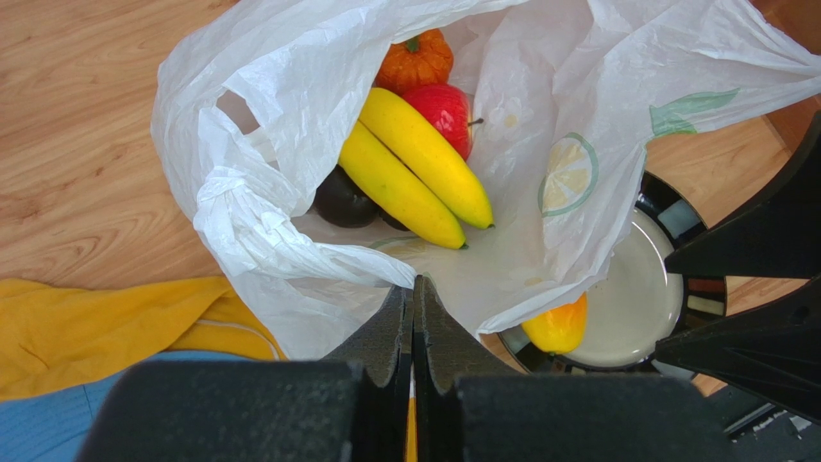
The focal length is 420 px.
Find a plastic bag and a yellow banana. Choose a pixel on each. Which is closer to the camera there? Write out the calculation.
Plastic bag: pixel (594, 76), depth: about 28.3 cm
Yellow banana: pixel (392, 119), depth: about 31.6 cm
Compare the depths: 28.3 < 31.6
Answer: plastic bag
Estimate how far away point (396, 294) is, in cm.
12.6
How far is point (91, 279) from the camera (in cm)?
37.3
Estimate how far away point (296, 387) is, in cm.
3.3
